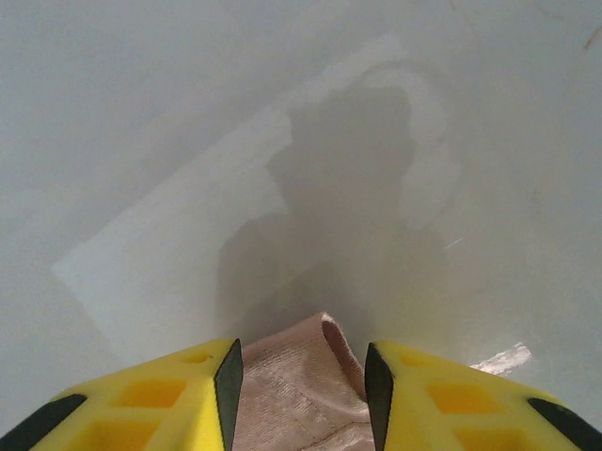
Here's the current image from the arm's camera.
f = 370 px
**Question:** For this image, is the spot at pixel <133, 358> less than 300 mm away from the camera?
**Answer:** yes

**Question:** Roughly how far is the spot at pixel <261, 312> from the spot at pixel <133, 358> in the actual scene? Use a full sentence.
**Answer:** The direct distance between the spot at pixel <261, 312> and the spot at pixel <133, 358> works out to 44 mm.

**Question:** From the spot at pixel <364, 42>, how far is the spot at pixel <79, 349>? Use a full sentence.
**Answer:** The actual distance between the spot at pixel <364, 42> and the spot at pixel <79, 349> is close to 119 mm.

